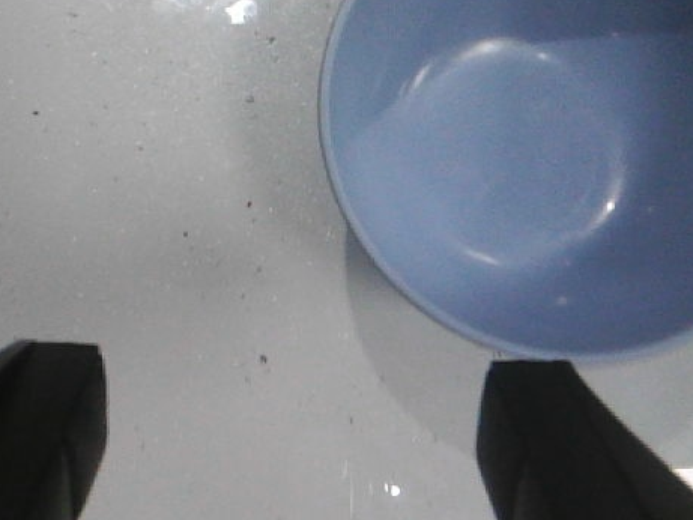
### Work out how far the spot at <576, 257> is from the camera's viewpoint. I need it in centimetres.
Estimated at 25.2 centimetres.

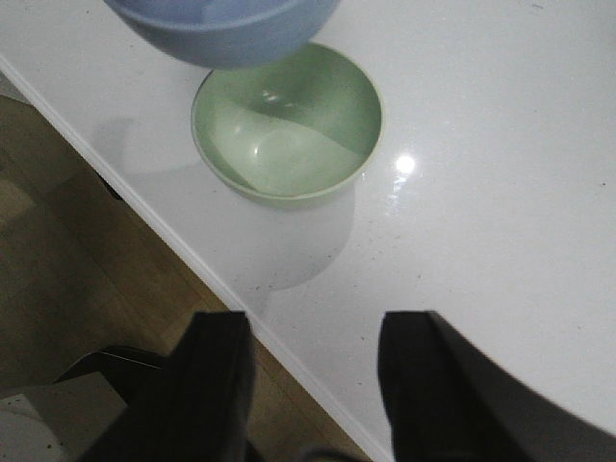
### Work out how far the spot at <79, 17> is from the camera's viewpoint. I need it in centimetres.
Estimated at 44.0 centimetres.

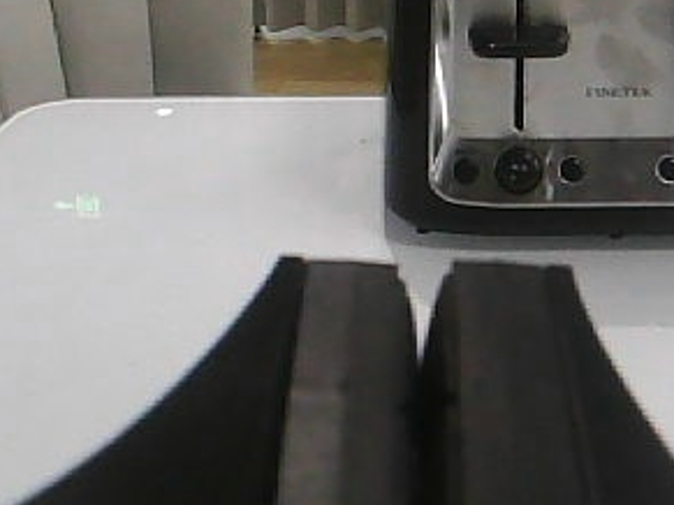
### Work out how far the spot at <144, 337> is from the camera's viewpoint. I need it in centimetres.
Estimated at 57.9 centimetres.

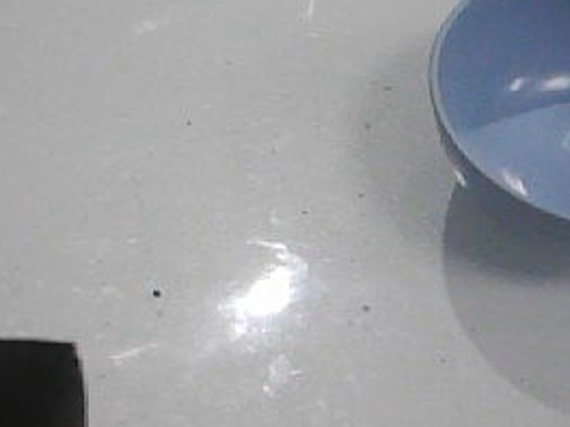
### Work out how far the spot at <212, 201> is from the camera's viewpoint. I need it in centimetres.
Estimated at 42.4 centimetres.

